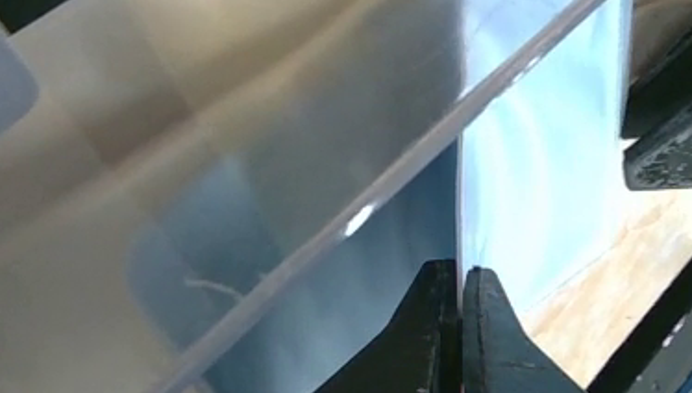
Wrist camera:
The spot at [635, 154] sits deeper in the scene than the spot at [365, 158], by 0.04m.
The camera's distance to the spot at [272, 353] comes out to 0.16m.
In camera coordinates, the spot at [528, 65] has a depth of 0.16m.
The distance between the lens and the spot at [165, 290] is 0.14m.
